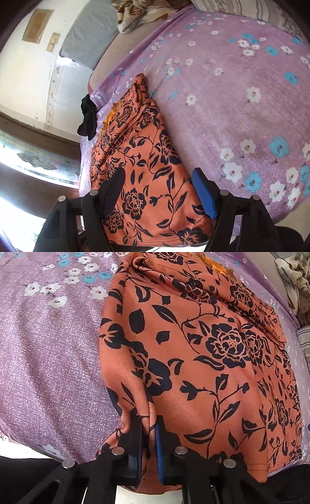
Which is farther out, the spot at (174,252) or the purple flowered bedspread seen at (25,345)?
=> the spot at (174,252)
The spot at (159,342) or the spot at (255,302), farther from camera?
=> the spot at (255,302)
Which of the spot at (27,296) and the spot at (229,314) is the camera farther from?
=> the spot at (229,314)
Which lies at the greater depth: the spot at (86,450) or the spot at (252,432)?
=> the spot at (252,432)
